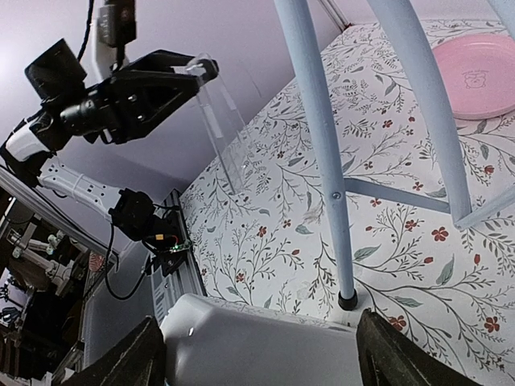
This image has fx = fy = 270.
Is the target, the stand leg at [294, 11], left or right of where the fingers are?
right
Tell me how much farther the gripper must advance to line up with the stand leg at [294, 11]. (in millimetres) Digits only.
52
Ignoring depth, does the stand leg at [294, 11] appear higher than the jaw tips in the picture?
yes
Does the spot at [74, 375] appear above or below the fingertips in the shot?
below
